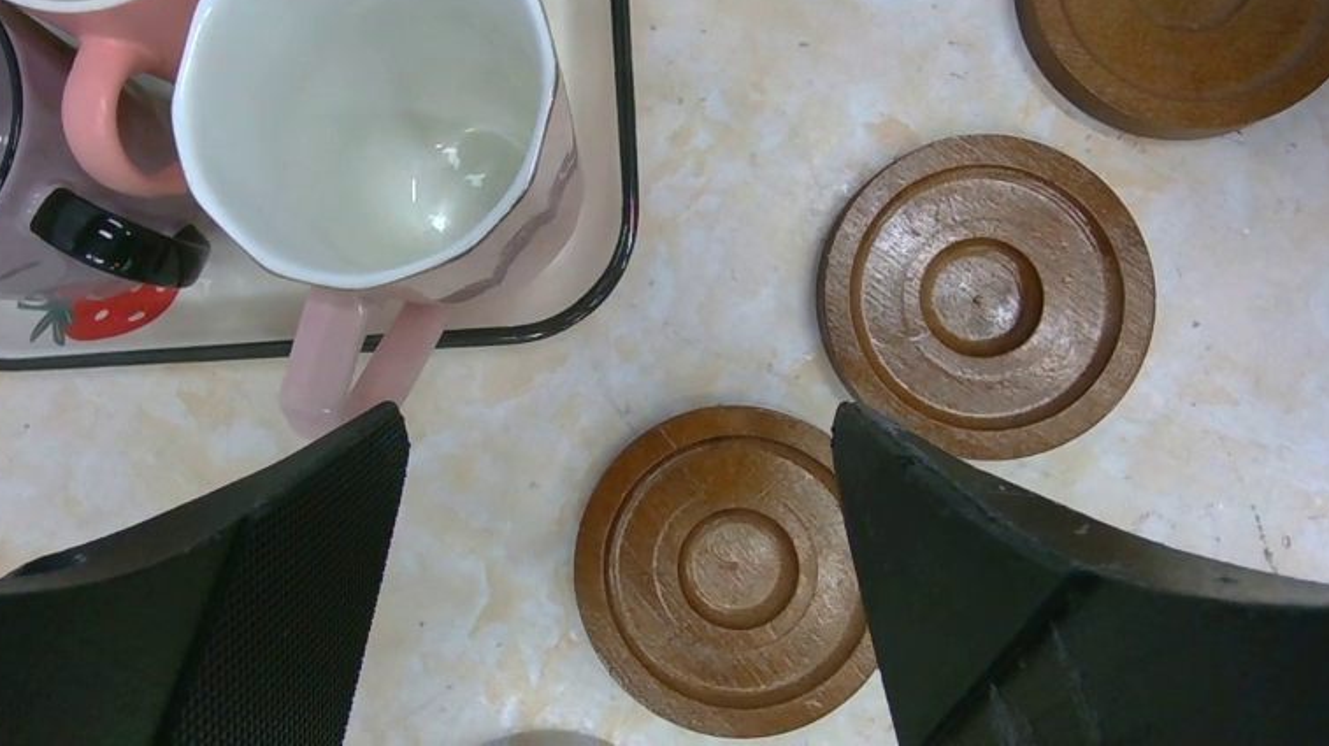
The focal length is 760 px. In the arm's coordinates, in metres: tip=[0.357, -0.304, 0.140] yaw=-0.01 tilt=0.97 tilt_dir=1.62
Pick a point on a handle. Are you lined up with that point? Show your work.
Handle: pixel (111, 60)
Going straight down, the gripper lands at: (645, 414)
Gap right in the picture ≈ -0.128 m
Gap up in the picture ≈ 0.088 m
Picture right, in the arm's axes = (cos(yaw), sin(yaw)) = (cos(-0.01), sin(-0.01)) = (1.000, -0.010)
Picture up, in the arm's axes = (-sin(yaw), cos(yaw)) = (0.010, 1.000)
Move = gap right · picture right + gap up · picture up = -0.128 · (1.000, -0.010) + 0.088 · (0.010, 1.000) = (-0.127, 0.089) m
Goal = tip + move = (0.357, -0.304) + (-0.127, 0.089) = (0.230, -0.215) m
Length of the move = √((-0.127)² + 0.089²) = 0.155 m
Lined up (within 0.02 m)? 0.155 ≥ 0.02, so no
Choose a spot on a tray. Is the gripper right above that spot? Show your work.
Tray: pixel (230, 316)
Going straight down, the gripper lands at: (645, 414)
Gap right in the picture ≈ -0.151 m
Gap up in the picture ≈ 0.034 m
Picture right, in the arm's axes = (cos(yaw), sin(yaw)) = (cos(-0.01), sin(-0.01)) = (1.000, -0.010)
Picture up, in the arm's axes = (-sin(yaw), cos(yaw)) = (0.010, 1.000)
Move = gap right · picture right + gap up · picture up = -0.151 · (1.000, -0.010) + 0.034 · (0.010, 1.000) = (-0.151, 0.036) m
Goal = tip + move = (0.357, -0.304) + (-0.151, 0.036) = (0.206, -0.268) m
Length of the move = √((-0.151)² + 0.036²) = 0.155 m
Lined up (within 0.02 m)? 0.155 ≥ 0.02, so no
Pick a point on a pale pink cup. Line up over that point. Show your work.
Pale pink cup: pixel (374, 127)
Going straight down, the gripper lands at: (645, 414)
Gap right in the picture ≈ -0.085 m
Gap up in the picture ≈ 0.091 m
Picture right, in the arm's axes = (cos(yaw), sin(yaw)) = (cos(-0.01), sin(-0.01)) = (1.000, -0.010)
Picture up, in the arm's axes = (-sin(yaw), cos(yaw)) = (0.010, 1.000)
Move = gap right · picture right + gap up · picture up = -0.085 · (1.000, -0.010) + 0.091 · (0.010, 1.000) = (-0.084, 0.092) m
Goal = tip + move = (0.357, -0.304) + (-0.084, 0.092) = (0.273, -0.212) m
Length of the move = √((-0.084)² + 0.092²) = 0.125 m
Lined up before the move (within 0.02 m)? 0.125 ≥ 0.02, so no
